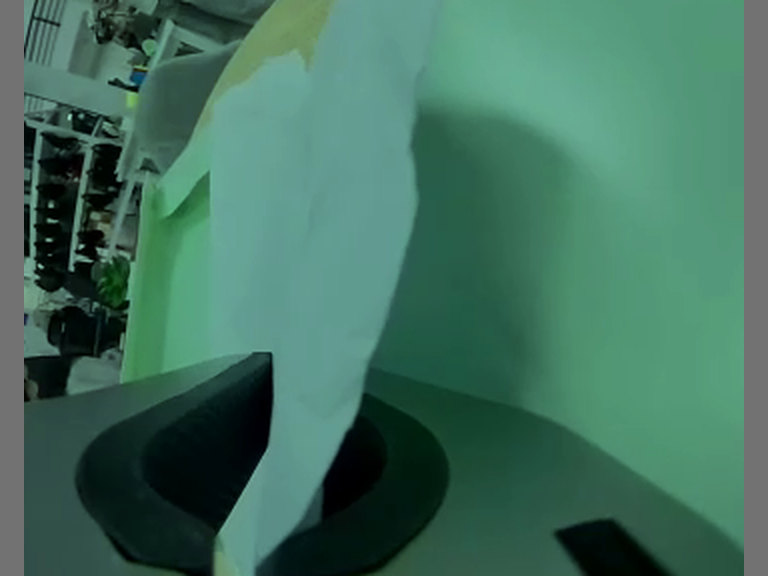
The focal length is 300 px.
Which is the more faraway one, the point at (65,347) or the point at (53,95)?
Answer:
point at (65,347)
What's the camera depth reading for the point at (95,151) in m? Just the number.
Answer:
1.36
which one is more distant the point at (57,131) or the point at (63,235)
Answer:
point at (63,235)
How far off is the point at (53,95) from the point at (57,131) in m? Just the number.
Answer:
0.53
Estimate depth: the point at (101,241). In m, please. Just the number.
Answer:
1.98
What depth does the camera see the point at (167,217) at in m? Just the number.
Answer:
0.28
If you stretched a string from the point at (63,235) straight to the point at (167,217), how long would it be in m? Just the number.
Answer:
2.92
